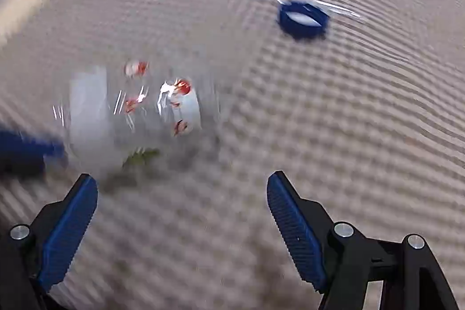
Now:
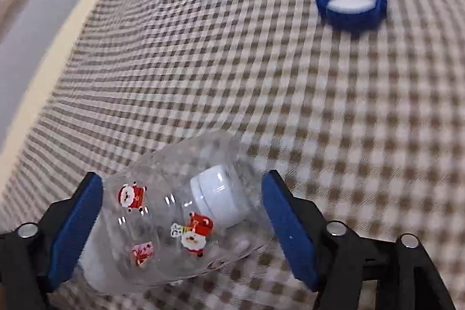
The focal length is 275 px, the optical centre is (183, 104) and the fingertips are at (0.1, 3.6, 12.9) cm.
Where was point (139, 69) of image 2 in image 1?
[117, 20]
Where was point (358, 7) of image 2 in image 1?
[307, 22]
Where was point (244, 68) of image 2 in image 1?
[207, 38]
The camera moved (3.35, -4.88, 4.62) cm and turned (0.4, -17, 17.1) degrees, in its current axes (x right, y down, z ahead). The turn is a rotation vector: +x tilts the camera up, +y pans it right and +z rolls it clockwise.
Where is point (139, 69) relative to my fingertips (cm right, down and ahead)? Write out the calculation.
Same point in image 1: (117, 20)
Lens distortion: too large to triangulate
Depth ≈ 27.3 cm
Right of the camera ≈ -4.5 cm
Down from the camera ≈ -3.6 cm
From the fingertips = (right, down, depth) - fingertips = (-4.5, -3.6, 27.3) - (0.1, 3.6, 12.9) = (-4.6, -7.2, 14.4) cm
If I closed now, would that point be between the fingertips? no
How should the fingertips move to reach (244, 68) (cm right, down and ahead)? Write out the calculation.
Same point in image 1: (207, 38)
Lens distortion: small
Corrected for the turn = (207, 38) rotated by (-0.4, 17, -17.1) degrees = (270, 19)
Disparity in y = 19 - 68 = -49 px
Pixels from centre = 19 - 104 = -85 px
Depth = (focal length · move down - pixels from centre · move ahead) / disparity = (275 · (-4.88) - (-85) · 4.62) / (-49) = (-1342 - (-392.7)) / (-49) = -949.3 / (-49) = 19.4 cm
Right of the camera = (x - centre x) · depth / focal length = (244 - 183) · 19.4 / 275 = 4.3 cm
Down from the camera = (y - centre y) · depth / focal length = (68 - 104) · 19.4 / 275 = -2.5 cm
From the fingertips = (right, down, depth) - fingertips = (4.3, -2.5, 19.4) - (0.1, 3.6, 12.9) = (4.2, -6.1, 6.5) cm
If I closed now, would that point be between the fingertips? no
